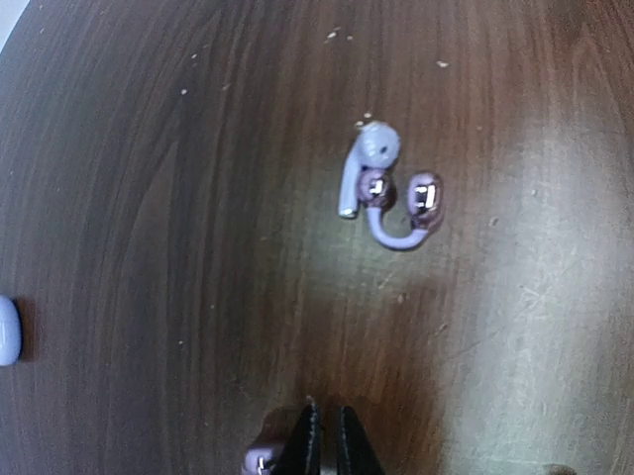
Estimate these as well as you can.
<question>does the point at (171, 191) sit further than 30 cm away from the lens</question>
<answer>No</answer>
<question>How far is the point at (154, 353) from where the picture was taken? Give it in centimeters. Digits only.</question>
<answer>12.9</answer>
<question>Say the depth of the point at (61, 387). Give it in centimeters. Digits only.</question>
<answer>14.3</answer>
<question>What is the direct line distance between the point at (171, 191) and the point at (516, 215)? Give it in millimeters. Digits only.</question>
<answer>139</answer>
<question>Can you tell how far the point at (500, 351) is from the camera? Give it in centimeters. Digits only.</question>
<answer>9.9</answer>
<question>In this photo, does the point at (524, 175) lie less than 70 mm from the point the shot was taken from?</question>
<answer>No</answer>
